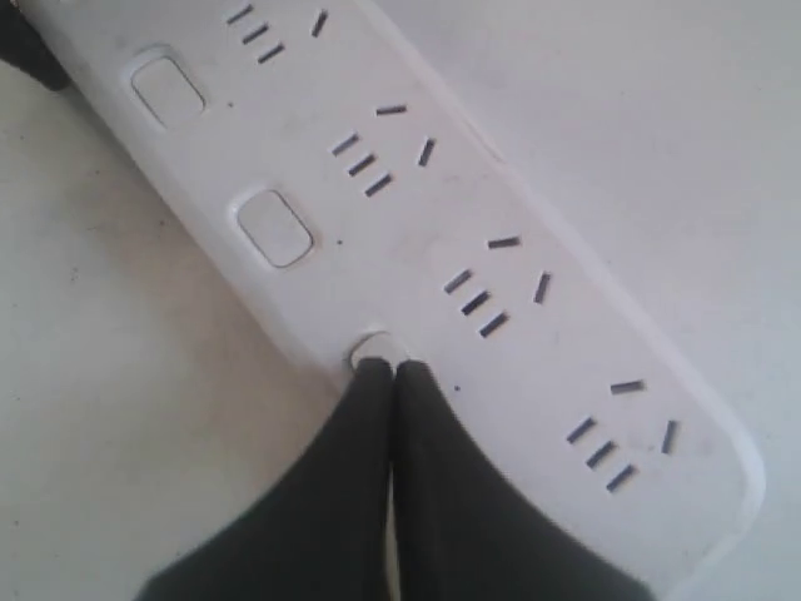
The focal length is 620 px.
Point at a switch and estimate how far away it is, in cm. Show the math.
Pixel: (277, 229)
Opposite edges: (250, 198), (299, 259)
Size in pixels = sqrt((299 - 250)^2 + (259 - 198)^2) = 78 px
Physical size: about 1.8 cm
Distance = focal length * physical size / size in pixels = 620 * 1.8 / 78 = 14.3 cm
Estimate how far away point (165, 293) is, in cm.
16.7
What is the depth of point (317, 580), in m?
0.06
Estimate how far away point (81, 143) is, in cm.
17.6
